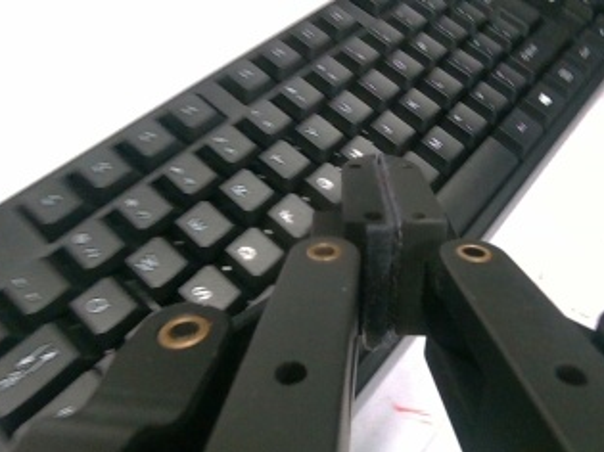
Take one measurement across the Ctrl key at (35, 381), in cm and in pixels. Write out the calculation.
Real size ≈ 1.7 cm
Endpoints: (11, 351), (49, 400)
Apparent size = √((49 − 11)² + (400 − 351)²) = 62 px
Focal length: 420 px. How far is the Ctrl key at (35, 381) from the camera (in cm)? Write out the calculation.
Depth = focal length × real size / apparent size = 420 × 1.7 / 62 = 11.5 cm
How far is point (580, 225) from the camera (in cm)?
18.3
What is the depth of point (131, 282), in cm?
12.8
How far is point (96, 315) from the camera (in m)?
0.121
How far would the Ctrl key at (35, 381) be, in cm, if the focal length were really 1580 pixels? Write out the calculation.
Depth = focal length × real size / apparent size = 1580 × 1.7 / 62 = 43.3 cm
